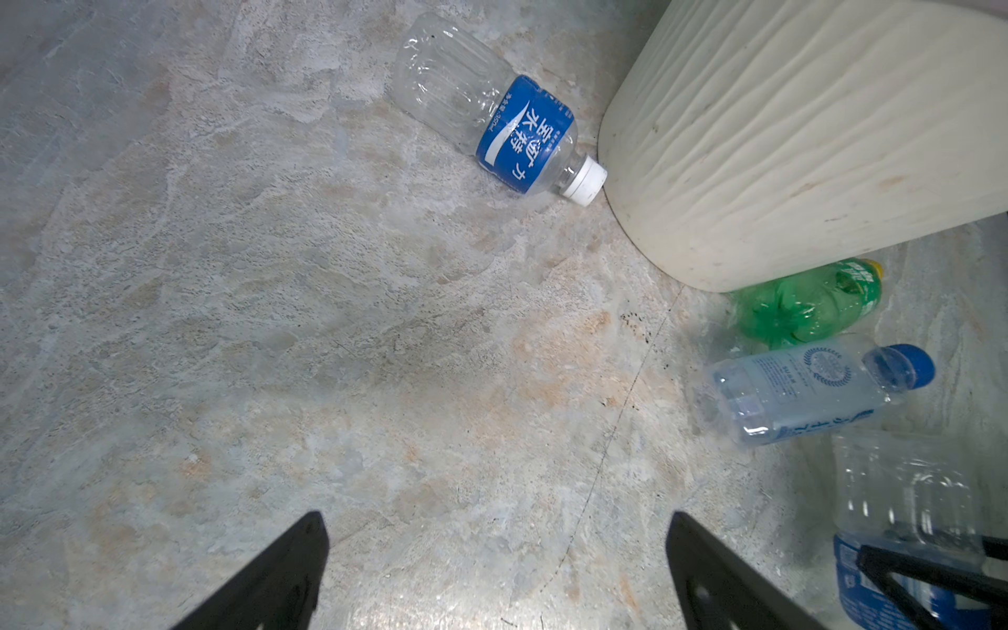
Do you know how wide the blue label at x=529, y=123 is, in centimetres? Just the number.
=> 4.6
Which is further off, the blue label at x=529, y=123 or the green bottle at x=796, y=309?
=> green bottle
